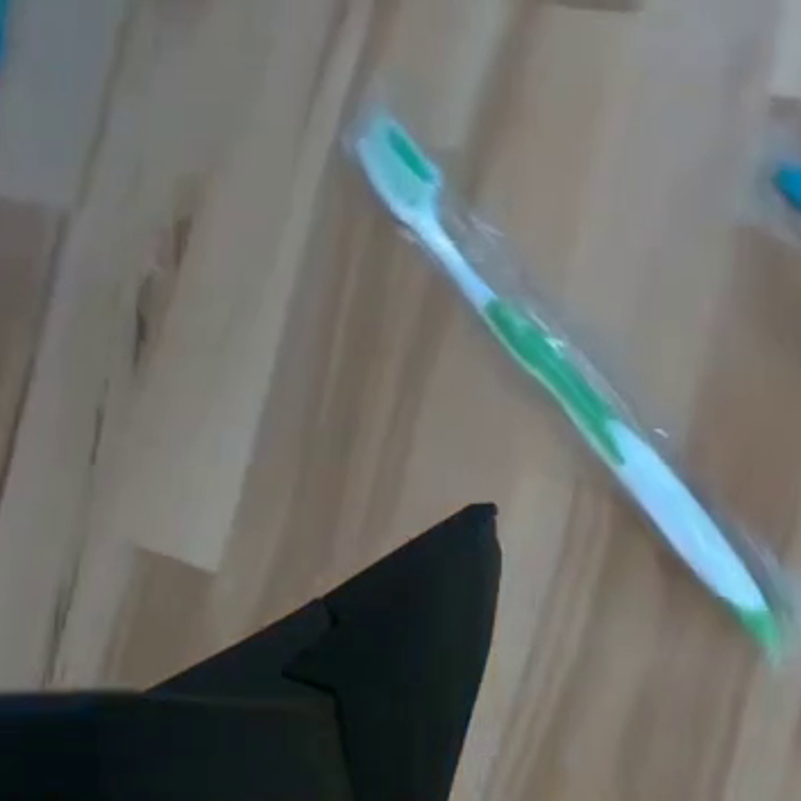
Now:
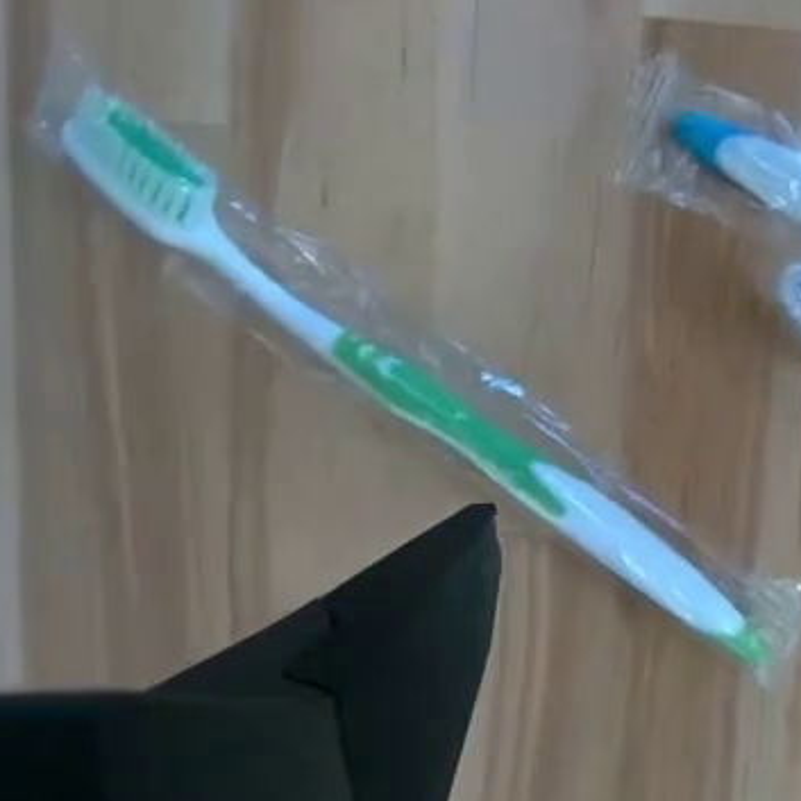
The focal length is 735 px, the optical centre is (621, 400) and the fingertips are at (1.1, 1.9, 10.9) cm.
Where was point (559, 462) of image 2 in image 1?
[627, 422]
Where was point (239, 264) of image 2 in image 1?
[441, 239]
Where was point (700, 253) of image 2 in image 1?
[782, 277]
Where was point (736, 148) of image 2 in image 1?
out of view
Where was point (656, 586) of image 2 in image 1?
[692, 550]
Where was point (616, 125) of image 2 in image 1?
[737, 173]
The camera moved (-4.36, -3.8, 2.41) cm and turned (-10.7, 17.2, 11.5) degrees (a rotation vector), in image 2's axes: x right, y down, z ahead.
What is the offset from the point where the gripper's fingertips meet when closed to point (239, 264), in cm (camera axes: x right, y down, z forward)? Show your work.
Same point in image 1: (441, 239)
Lens distortion: small
Without the rotation = (441, 239) rotated by (10.7, -17.2, -11.5) degrees = (108, 125)
Disparity in y = 125 − 264 = -139 px
Pixels from centre = 125 − 400 = -275 px
Depth = (focal length × move down − pixels from centre × move ahead) ÷ disparity = (735 × (-3.8) − (-275) × 2.41) ÷ (-139) = (-2793 − (-662.75)) ÷ (-139) = -2130.25 ÷ (-139) = 15.3 cm
Right of the camera ≈ -8.1 cm
Down from the camera ≈ -2.9 cm
From the fingertips = (right, down, depth) − fingertips = (-8.1, -2.9, 15.3) − (1.1, 1.9, 10.9) = (-9.2, -4.8, 4.4) cm
Between the fingers? no
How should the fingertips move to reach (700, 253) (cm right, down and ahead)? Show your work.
Same point in image 1: (782, 277)
Lens distortion: small
Without the rotation = (782, 277) rotated by (10.7, -17.2, -11.5) degrees = (519, 124)
Disparity in x = 519 − 700 = -181 px
Pixels from centre = 519 − 621 = -102 px
Depth = (focal length × move right − pixels from centre × move ahead) ÷ disparity = (735 × (-4.36) − (-102) × 2.41) ÷ (-181) = (-3204.6 − (-245.82)) ÷ (-181) = -2958.78 ÷ (-181) = 16.3 cm
Right of the camera = (x − centre x) × depth ÷ focal length = (700 − 621) × 16.3 ÷ 735 = 1.8 cm
Down from the camera = (y − centre y) × depth ÷ focal length = (253 − 400) × 16.3 ÷ 735 = -3.3 cm
From the fingertips = (right, down, depth) − fingertips = (1.8, -3.3, 16.3) − (1.1, 1.9, 10.9) = (0.7, -5.2, 5.4) cm
Between the fingers? no
